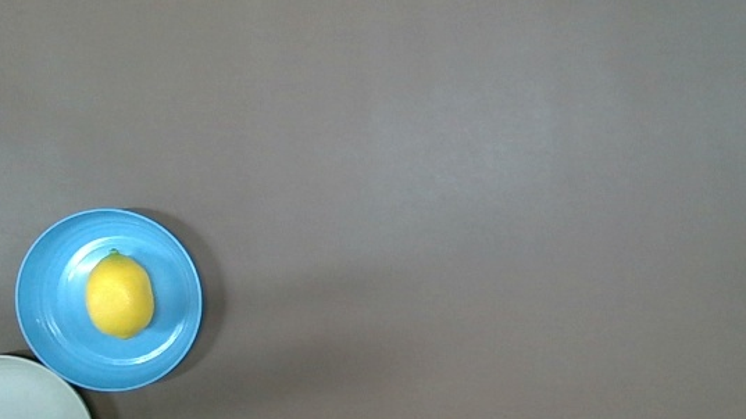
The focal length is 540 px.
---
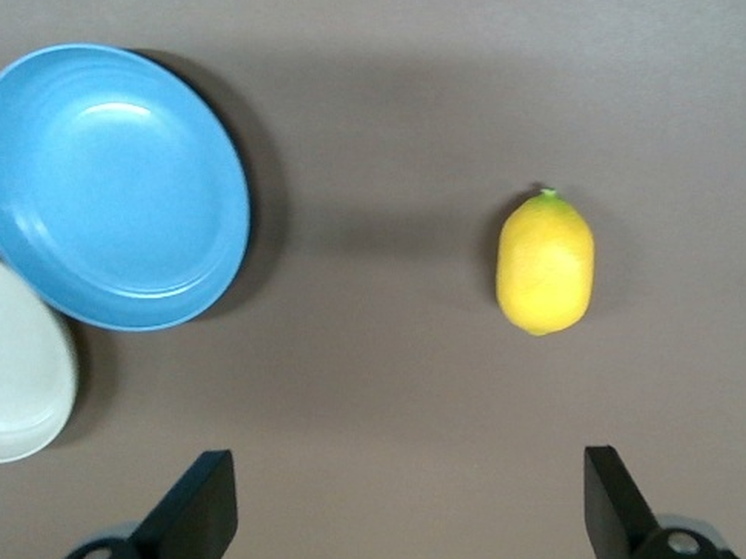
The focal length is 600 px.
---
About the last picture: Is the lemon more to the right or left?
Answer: right
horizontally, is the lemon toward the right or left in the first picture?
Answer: left
